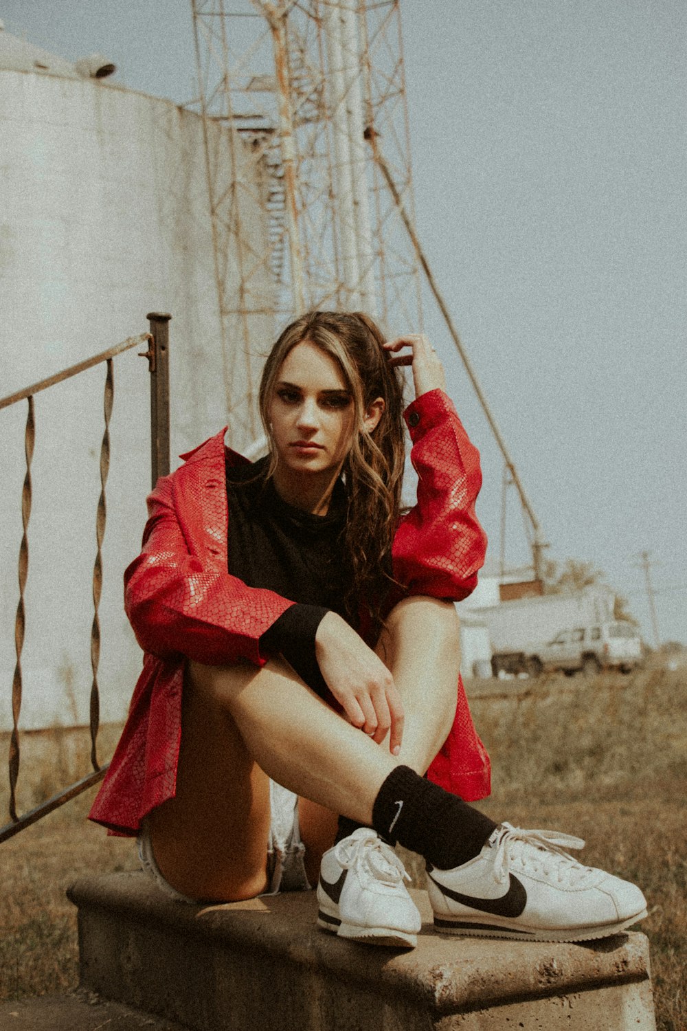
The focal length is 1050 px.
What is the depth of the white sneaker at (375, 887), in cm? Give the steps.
Edge pixels: (369, 828), (369, 943)
True size across the line of sight ≈ 14.7 cm
Size in pixels = 943 − 828 = 115 px
Distance from the camera = focal length × true size / size in pixels = 1050 × 14.7 / 115 = 134.2 cm
